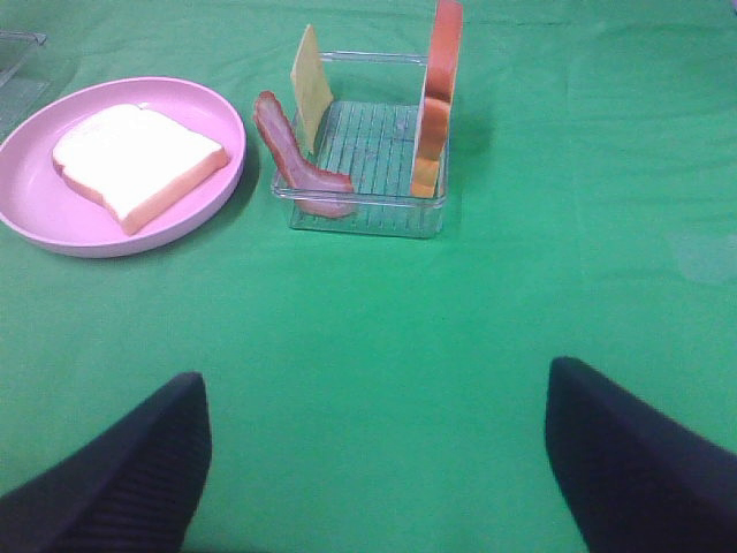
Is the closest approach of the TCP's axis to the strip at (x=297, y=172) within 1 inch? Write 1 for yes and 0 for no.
0

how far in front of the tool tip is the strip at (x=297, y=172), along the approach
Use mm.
346 millimeters

